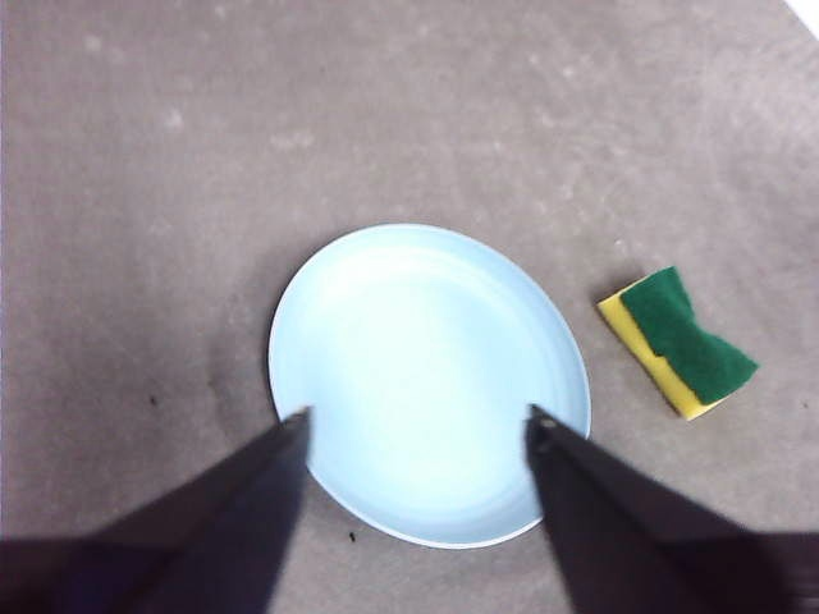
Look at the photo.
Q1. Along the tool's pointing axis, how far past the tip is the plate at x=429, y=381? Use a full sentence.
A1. The plate at x=429, y=381 lies ahead of the gripper tips, along the gripper axis, by 0.202 m.

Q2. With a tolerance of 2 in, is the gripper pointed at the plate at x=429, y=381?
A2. no

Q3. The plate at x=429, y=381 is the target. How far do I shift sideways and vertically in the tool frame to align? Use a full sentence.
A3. To line the gripper up with the plate at x=429, y=381 in its own frame, it should move 0.006 m to the right and 0.095 m down.

